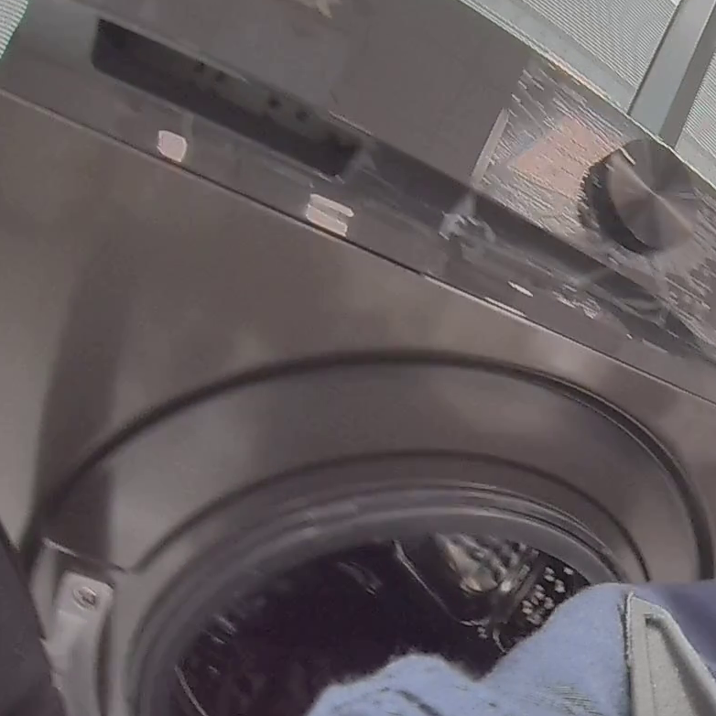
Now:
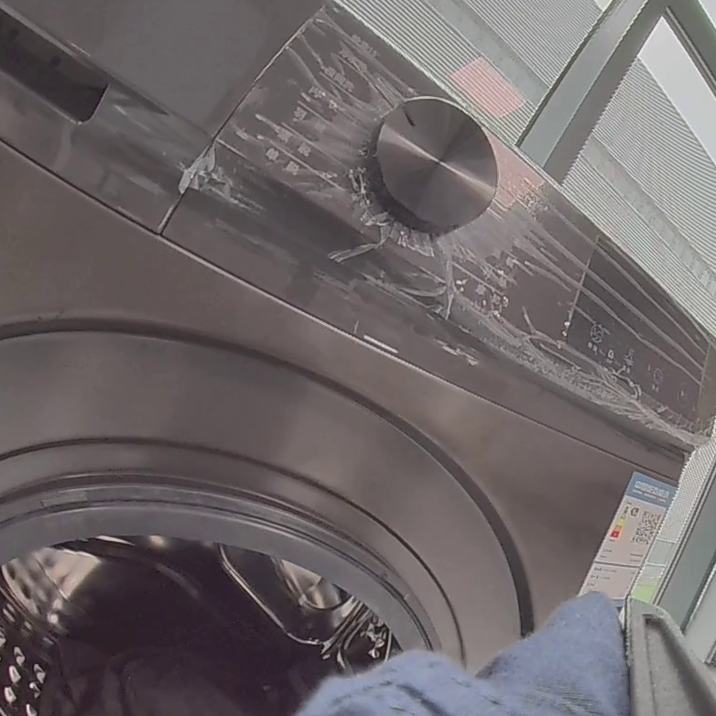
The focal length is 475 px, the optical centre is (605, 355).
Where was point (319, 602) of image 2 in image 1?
[476, 585]
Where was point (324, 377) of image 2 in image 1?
[564, 385]
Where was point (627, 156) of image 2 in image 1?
[712, 140]
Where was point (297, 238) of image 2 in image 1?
[542, 268]
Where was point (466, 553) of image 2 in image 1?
[666, 529]
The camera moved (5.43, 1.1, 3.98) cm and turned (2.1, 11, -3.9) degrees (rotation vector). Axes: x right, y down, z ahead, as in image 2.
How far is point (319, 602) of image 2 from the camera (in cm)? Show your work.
Match in image 1: (476, 585)
Lens distortion: too large to triangulate
Depth ≈ 47.8 cm
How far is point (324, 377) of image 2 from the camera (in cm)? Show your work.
Match in image 1: (564, 385)
Lens distortion: too large to triangulate
Depth ≈ 18.5 cm
